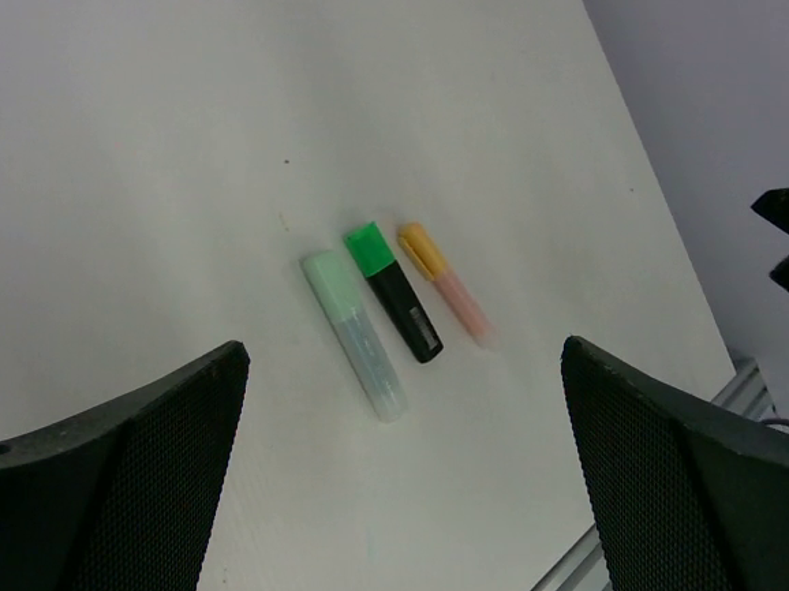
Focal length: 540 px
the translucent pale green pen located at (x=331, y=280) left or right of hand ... left
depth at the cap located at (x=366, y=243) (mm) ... 368
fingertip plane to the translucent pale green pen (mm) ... 148
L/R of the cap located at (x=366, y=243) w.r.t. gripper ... left
